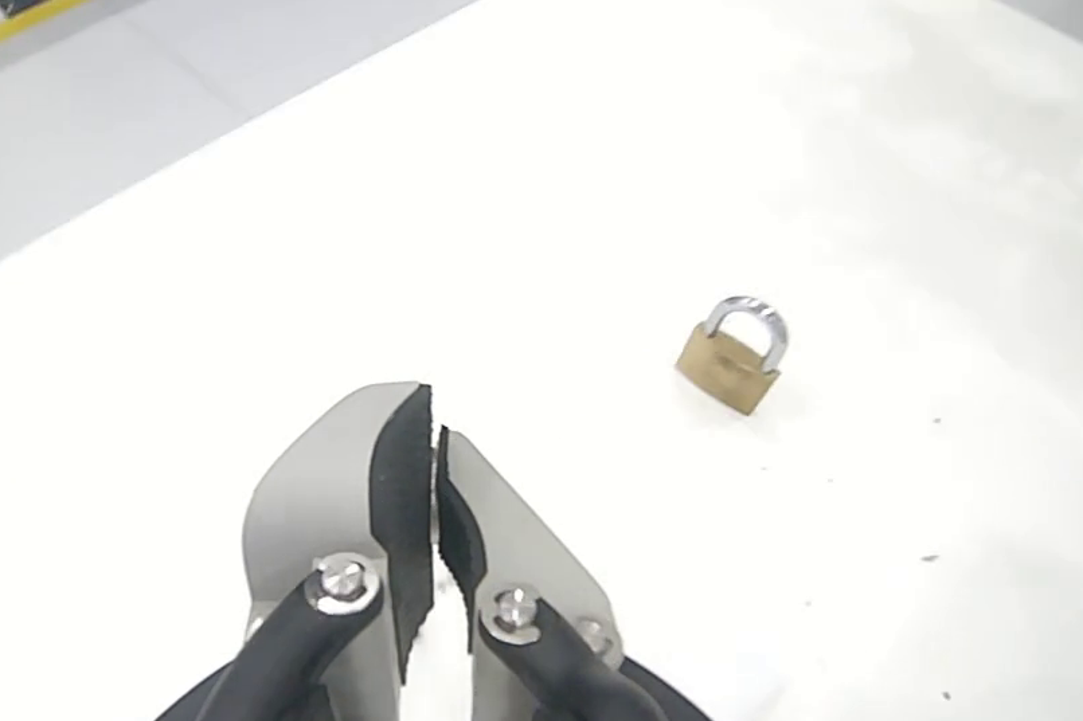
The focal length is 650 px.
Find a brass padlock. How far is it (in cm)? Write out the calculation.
Location: (731, 355)
Endpoints: (698, 322), (779, 376)
Size in pixels = sqrt((779 - 698)**2 + (376 - 322)**2) = 97 px
True size ~ 4.5 cm
Distance from the camera = focal length * true size / size in pixels = 650 * 4.5 / 97 = 30.2 cm
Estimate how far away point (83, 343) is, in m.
0.355
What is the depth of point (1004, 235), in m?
0.373
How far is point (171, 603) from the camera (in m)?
0.288
